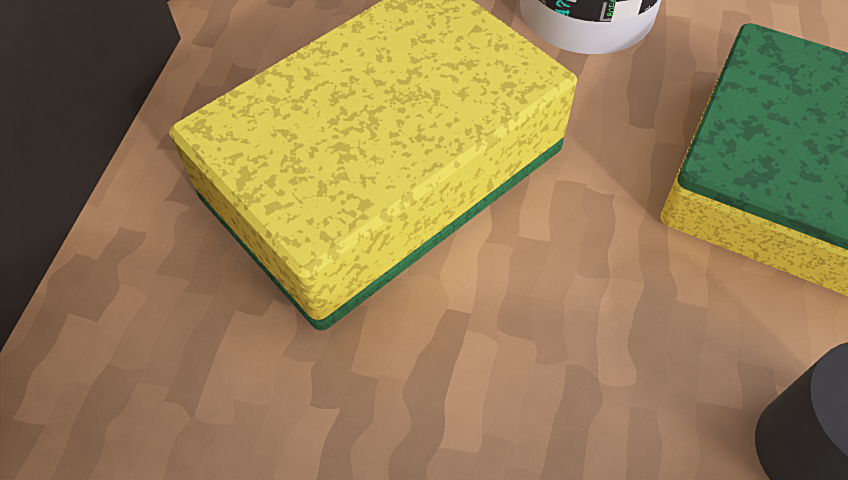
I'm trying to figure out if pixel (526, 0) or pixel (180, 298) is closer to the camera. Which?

pixel (180, 298)

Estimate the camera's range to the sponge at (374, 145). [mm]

205 millimeters

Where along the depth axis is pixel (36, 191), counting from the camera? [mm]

213 millimeters

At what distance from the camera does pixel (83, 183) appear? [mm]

235 millimeters

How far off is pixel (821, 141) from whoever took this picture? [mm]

214 millimeters

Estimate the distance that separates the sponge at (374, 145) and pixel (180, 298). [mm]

74 millimeters

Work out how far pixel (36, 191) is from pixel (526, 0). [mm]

176 millimeters

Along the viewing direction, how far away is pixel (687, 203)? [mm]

216 millimeters

